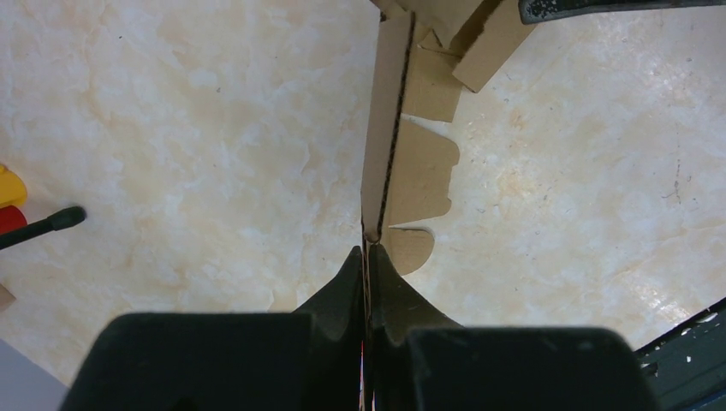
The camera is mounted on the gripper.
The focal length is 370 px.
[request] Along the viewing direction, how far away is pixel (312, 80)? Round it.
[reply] 28 centimetres
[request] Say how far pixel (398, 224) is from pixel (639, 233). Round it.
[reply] 18 centimetres
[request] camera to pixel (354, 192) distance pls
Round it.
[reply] 30 centimetres
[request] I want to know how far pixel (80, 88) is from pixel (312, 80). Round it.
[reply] 21 centimetres
